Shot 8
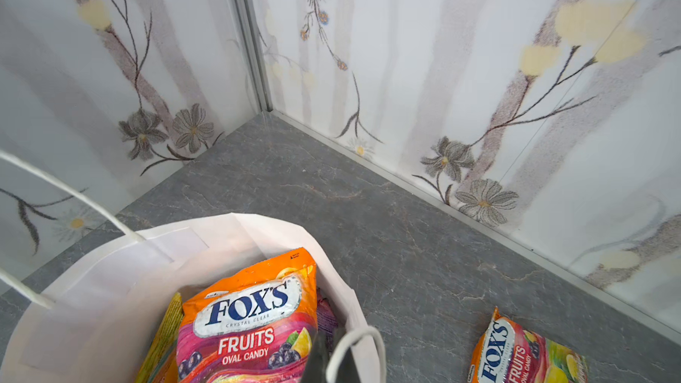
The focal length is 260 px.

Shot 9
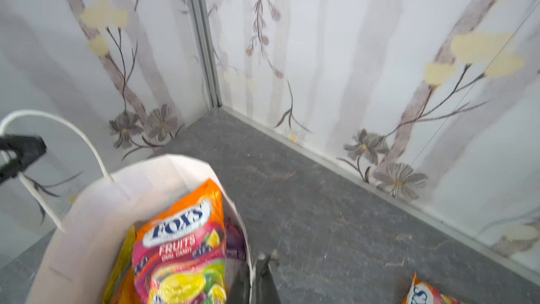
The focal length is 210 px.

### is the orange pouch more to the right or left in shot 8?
Right

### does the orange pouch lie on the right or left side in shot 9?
Left

